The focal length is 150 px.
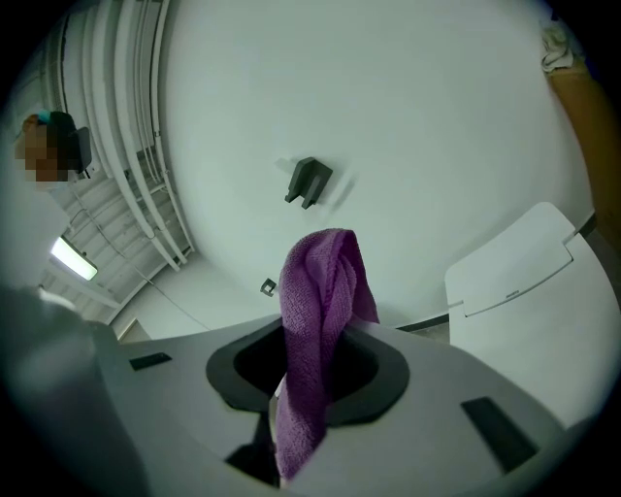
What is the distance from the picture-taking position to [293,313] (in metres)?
0.082

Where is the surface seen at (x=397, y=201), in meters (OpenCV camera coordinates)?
(0.272, -0.136, 0.406)

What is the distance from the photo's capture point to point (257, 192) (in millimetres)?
664

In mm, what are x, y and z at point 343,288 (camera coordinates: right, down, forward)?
(21, 27, 87)

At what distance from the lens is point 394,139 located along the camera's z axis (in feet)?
1.006

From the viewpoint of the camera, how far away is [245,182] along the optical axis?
2.140 feet

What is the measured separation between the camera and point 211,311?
1.794m

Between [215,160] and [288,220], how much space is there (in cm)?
53.3

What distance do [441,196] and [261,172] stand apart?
0.662 meters

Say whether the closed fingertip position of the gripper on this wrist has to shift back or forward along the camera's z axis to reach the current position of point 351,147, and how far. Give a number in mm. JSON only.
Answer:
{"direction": "forward", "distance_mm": 265}

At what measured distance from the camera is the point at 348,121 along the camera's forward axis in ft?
1.081

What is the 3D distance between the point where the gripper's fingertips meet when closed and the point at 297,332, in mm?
28

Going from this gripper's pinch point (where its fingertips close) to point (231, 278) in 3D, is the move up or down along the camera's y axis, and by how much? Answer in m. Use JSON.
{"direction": "down", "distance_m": 0.428}

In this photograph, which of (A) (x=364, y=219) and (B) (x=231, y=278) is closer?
(A) (x=364, y=219)

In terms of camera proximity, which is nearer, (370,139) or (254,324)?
(254,324)

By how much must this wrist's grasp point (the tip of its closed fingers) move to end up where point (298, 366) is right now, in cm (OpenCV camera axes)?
(0.0, 2.3, -3.0)

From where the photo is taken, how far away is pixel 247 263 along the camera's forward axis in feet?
4.198

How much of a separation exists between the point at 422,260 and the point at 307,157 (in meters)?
0.564

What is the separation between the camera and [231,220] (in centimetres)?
94.6

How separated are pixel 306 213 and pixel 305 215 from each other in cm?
1.4

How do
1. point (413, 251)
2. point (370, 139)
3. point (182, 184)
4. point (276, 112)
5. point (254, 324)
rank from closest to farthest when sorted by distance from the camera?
point (254, 324) < point (370, 139) < point (276, 112) < point (413, 251) < point (182, 184)

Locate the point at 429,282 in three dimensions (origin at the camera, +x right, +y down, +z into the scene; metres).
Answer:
(0.509, 0.161, 0.513)

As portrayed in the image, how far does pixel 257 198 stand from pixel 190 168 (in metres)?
0.678

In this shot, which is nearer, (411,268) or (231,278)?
(411,268)

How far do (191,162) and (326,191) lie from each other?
0.974m

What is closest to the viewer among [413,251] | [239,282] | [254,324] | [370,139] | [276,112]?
[254,324]

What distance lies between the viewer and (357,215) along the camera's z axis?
50.7 centimetres
